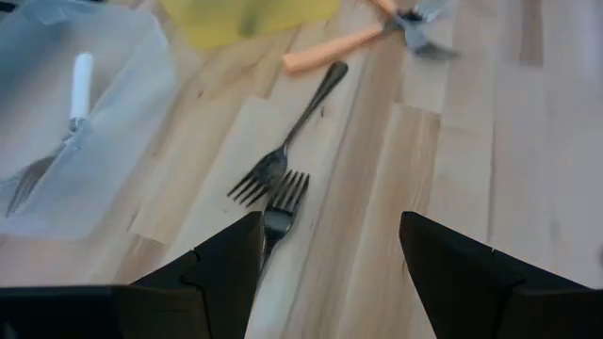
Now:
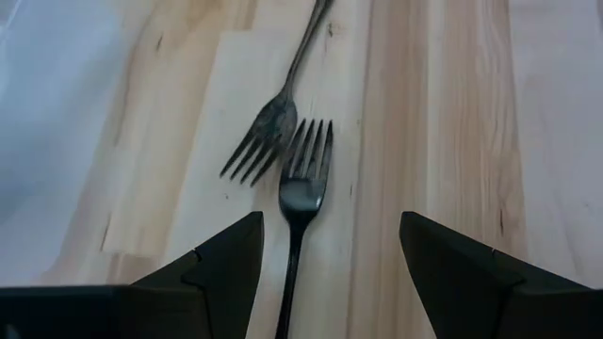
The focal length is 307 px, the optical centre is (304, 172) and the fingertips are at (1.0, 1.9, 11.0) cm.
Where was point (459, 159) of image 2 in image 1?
[386, 217]
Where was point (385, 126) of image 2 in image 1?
[344, 186]
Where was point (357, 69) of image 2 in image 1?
[334, 143]
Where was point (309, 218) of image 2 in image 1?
[278, 238]
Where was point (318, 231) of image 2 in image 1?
[283, 247]
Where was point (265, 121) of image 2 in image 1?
[261, 166]
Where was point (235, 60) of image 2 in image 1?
[252, 118]
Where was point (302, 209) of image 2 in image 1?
[276, 230]
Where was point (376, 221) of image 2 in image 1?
[323, 248]
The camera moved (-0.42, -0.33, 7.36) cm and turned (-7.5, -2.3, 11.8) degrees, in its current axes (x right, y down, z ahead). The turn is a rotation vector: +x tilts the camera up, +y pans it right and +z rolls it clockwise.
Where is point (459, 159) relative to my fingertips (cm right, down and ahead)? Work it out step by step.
In image 1: (386, 217)
Lens distortion: small
Without the rotation = (386, 217) rotated by (7.5, 2.3, -11.8) degrees = (402, 158)
Parallax in x = 402 - 459 = -57 px
Pixels from centre = 402 - 304 = 98 px
Depth = (focal length * move right - pixels from centre * move ahead) / parallax = (307 * (-0.42) - 98 * 7.36) / (-57) = (-128.94 - 721.28) / (-57) = -850.22 / (-57) = 14.9 cm
Right of the camera = (x - centre x) * depth / focal length = (459 - 304) * 14.9 / 307 = 7.5 cm
Down from the camera = (y - centre y) * depth / focal length = (159 - 172) * 14.9 / 307 = -0.6 cm
From the fingertips = (right, down, depth) - fingertips = (7.5, -0.6, 14.9) - (1.0, 1.9, 11.0) = (6.5, -2.5, 3.9) cm
Between the fingers? no
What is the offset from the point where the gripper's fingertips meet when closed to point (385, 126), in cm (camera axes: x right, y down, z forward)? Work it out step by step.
In image 1: (344, 186)
Lens distortion: small
Without the rotation = (344, 186) rotated by (7.5, 2.3, -11.8) degrees = (355, 136)
Parallax in x = 355 - 385 = -30 px
Pixels from centre = 355 - 304 = 51 px
Depth = (focal length * move right - pixels from centre * move ahead) / parallax = (307 * (-0.42) - 51 * 7.36) / (-30) = (-128.94 - 375.36) / (-30) = -504.3 / (-30) = 16.8 cm
Right of the camera = (x - centre x) * depth / focal length = (385 - 304) * 16.8 / 307 = 4.4 cm
Down from the camera = (y - centre y) * depth / focal length = (126 - 172) * 16.8 / 307 = -2.5 cm
From the fingertips = (right, down, depth) - fingertips = (4.4, -2.5, 16.8) - (1.0, 1.9, 11.0) = (3.4, -4.4, 5.8) cm
Between the fingers? no
